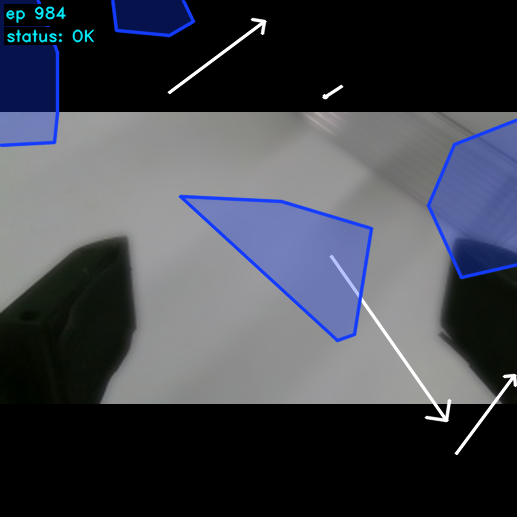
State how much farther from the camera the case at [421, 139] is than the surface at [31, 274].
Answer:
Around 112 millimetres, I think.
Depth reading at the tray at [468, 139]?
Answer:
The tray at [468, 139] sits about 265 millimetres away.
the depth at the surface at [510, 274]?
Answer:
It's about 79 millimetres away.
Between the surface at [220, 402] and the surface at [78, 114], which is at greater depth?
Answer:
My answer is the surface at [78, 114].
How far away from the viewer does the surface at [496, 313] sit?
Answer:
It's 80 millimetres away.
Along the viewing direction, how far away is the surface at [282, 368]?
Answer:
I'd say 242 millimetres.
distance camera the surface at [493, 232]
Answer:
The camera is 317 millimetres from the surface at [493, 232].
